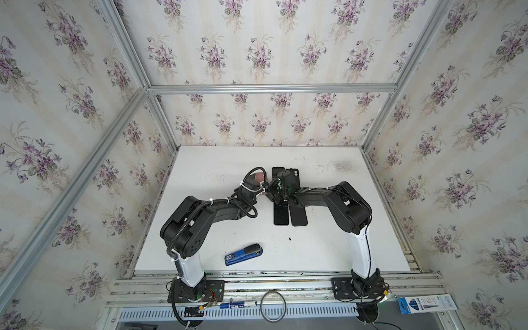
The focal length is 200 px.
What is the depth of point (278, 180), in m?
0.846
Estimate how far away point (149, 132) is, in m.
1.021
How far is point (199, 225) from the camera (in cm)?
48.9
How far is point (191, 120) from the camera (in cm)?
115.8
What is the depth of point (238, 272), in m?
0.809
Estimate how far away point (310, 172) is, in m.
1.120
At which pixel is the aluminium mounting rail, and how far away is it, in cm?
(298, 287), 75.8 cm
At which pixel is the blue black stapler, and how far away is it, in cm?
(255, 249), 79.3 cm
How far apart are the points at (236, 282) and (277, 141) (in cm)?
79.9
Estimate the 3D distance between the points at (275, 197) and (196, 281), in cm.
45.1
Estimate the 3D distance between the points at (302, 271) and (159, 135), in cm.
99.0
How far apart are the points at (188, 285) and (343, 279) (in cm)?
55.8
